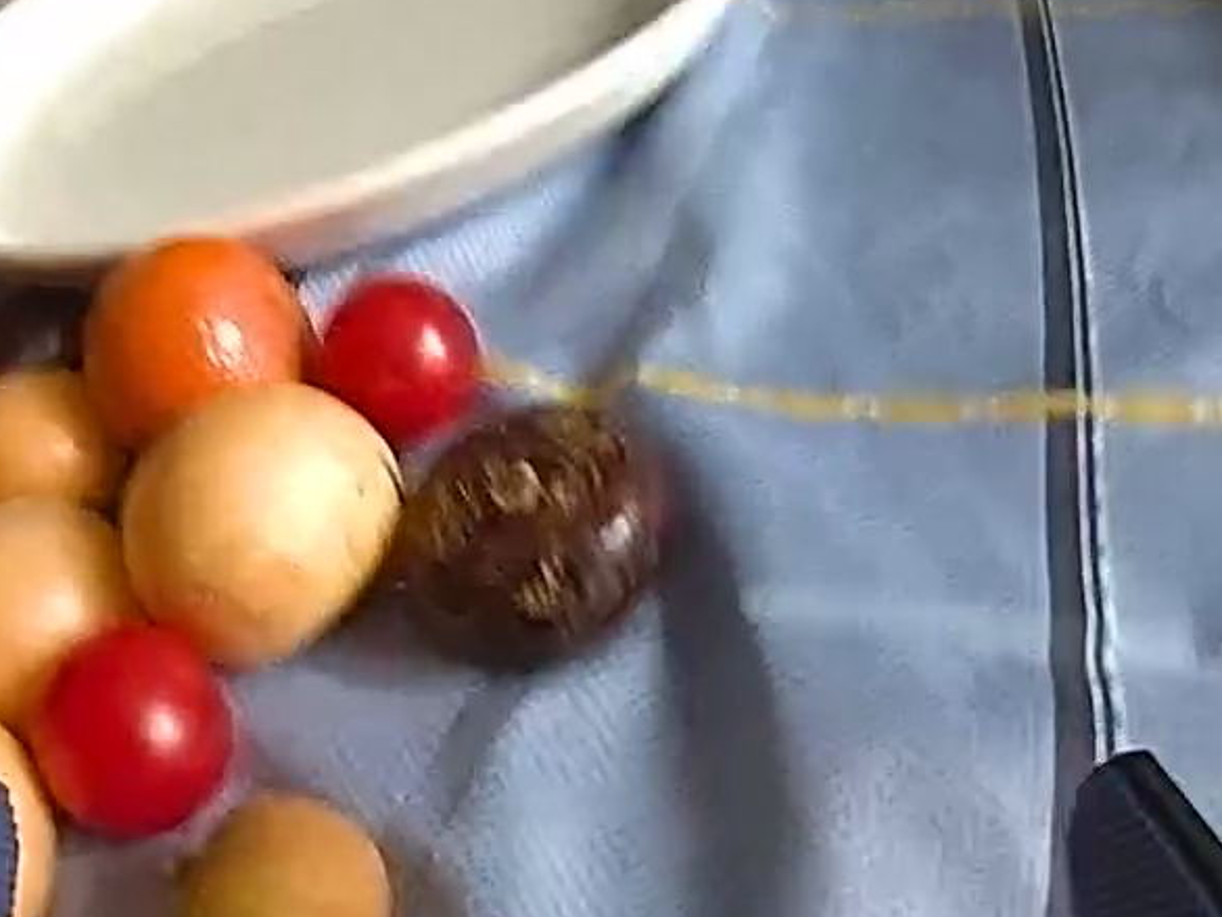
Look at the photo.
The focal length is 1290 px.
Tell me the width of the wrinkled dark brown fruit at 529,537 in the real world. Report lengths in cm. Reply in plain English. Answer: To fit around the wrinkled dark brown fruit at 529,537, the fingers should spread 3.8 centimetres.
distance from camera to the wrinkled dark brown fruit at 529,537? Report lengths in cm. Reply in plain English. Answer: In camera coordinates, the wrinkled dark brown fruit at 529,537 has a depth of 19.0 centimetres.
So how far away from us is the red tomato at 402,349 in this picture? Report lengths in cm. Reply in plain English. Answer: From where the picture was taken, the red tomato at 402,349 is about 22.6 centimetres away.
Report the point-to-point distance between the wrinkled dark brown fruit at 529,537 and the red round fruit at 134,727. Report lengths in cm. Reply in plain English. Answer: The wrinkled dark brown fruit at 529,537 and the red round fruit at 134,727 are 6.5 centimetres apart.
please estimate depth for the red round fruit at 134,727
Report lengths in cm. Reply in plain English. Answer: Relative to the camera, the red round fruit at 134,727 sits at a depth of 17.5 centimetres.
